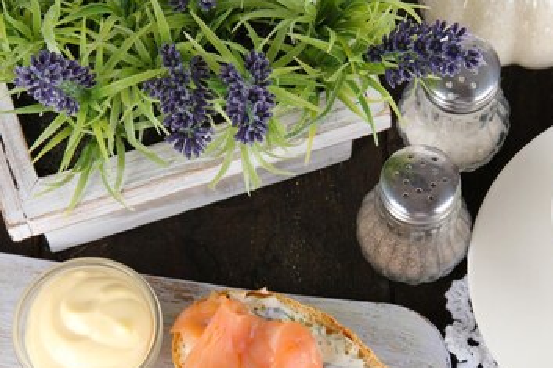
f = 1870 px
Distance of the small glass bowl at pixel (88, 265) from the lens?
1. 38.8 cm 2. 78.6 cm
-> 2. 78.6 cm
